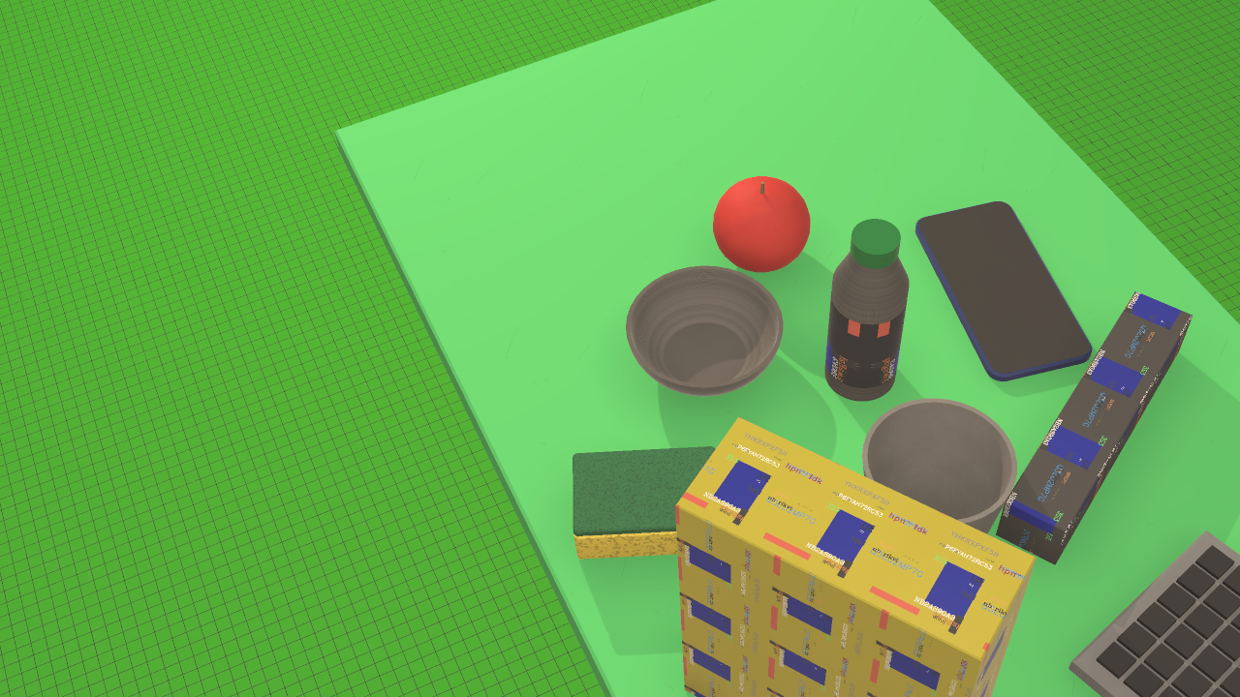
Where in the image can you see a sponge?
(631, 500)

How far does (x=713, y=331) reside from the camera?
40.71 inches

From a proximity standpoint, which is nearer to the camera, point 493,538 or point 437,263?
point 437,263

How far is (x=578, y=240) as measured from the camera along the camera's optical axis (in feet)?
3.61

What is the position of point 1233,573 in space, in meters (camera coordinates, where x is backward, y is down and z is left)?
(-0.879, 0.135, -0.368)

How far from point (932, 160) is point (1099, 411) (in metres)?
0.28

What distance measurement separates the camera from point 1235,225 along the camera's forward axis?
2102 millimetres

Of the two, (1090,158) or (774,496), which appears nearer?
(774,496)

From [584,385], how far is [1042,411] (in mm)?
309

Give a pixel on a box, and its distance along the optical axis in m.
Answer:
[1093,428], 0.922 m

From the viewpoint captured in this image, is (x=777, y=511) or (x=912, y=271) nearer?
(x=777, y=511)

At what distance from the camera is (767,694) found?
0.81 meters

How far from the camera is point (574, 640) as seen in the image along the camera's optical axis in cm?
175.4

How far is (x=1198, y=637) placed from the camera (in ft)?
2.81

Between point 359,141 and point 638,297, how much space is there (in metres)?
0.31

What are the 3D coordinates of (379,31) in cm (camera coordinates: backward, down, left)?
(-248.0, -53.6, 40.7)

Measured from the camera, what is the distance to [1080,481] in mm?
898

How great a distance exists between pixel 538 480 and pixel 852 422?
21.3 centimetres

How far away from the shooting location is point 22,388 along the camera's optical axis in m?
2.04
